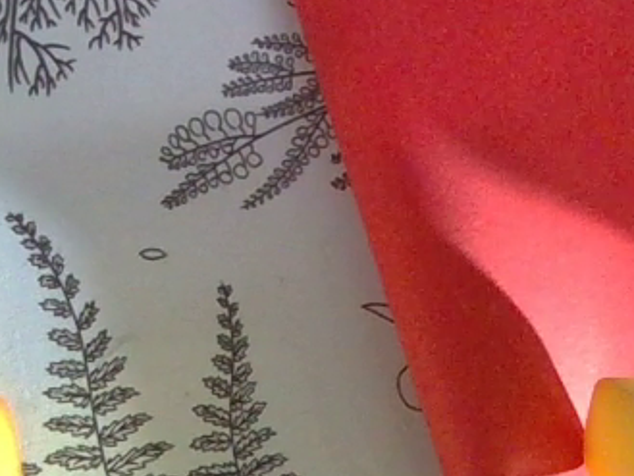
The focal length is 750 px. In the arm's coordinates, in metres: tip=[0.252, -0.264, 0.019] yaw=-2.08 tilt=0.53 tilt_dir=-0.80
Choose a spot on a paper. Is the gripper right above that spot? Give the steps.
Paper: at (586, 72)
Where the gripper would land: (290, 410)
Gap right in the image ≈ 0.041 m
Gap up in the image ≈ 0.045 m
Image right, in the arm's axes = (cos(yaw), sin(yaw)) = (cos(-2.08), sin(-2.08)) = (-0.487, -0.873)
Image up, in the arm's axes = (-sin(yaw), cos(yaw)) = (0.873, -0.487)
Move = gap right × image right + gap up × image up = 0.041 × (-0.487, -0.873) + 0.045 × (0.873, -0.487) = (0.019, -0.058) m
Goal = tip + move = (0.252, -0.264) + (0.019, -0.058) = (0.271, -0.322) m
Length of the move = √(0.019² + (-0.058)²) = 0.061 m
Lined up (within 0.02 m)? 0.061 ≥ 0.02, so no
